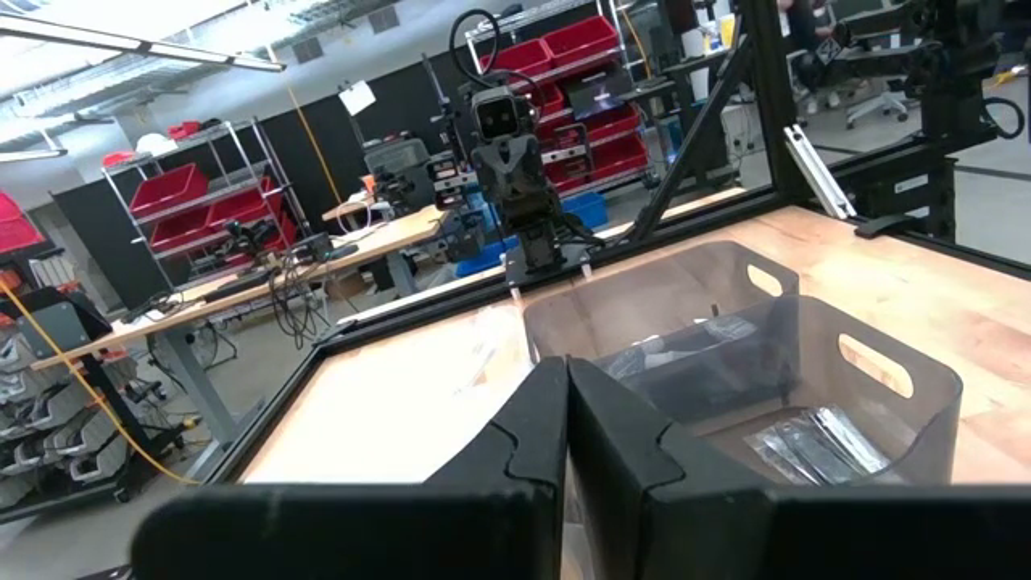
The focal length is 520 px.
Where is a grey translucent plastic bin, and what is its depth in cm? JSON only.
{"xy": [641, 303], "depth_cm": 47.6}
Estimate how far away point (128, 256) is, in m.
4.593
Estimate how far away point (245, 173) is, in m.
4.299
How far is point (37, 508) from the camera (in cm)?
254.9
